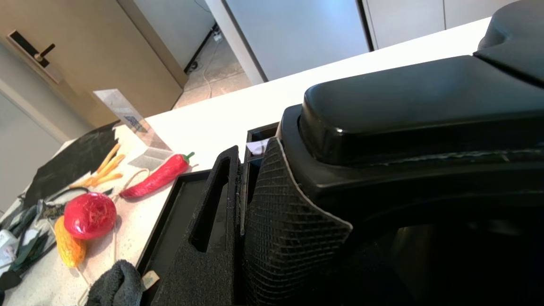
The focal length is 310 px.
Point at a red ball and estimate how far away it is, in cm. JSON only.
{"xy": [89, 222], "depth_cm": 48.0}
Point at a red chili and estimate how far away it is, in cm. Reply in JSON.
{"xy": [173, 168], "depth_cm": 51.9}
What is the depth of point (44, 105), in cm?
208.0
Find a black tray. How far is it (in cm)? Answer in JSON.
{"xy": [165, 239], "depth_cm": 44.0}
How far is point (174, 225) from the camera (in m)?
0.45
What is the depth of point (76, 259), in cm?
48.1
